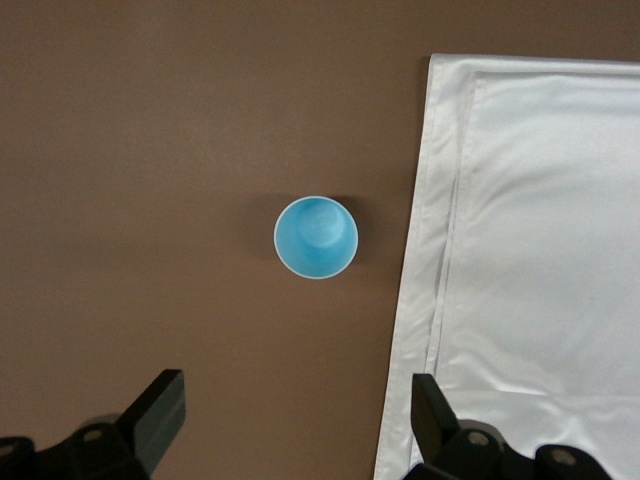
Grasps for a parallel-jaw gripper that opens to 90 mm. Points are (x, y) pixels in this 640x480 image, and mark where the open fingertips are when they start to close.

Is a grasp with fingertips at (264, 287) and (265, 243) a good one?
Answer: No

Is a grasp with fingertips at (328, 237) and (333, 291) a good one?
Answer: Yes

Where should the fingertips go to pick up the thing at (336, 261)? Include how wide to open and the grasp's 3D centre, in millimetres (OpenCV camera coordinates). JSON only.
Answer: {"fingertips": [[272, 234], [362, 225]], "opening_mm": 90, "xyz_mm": [-6, -14, 388]}

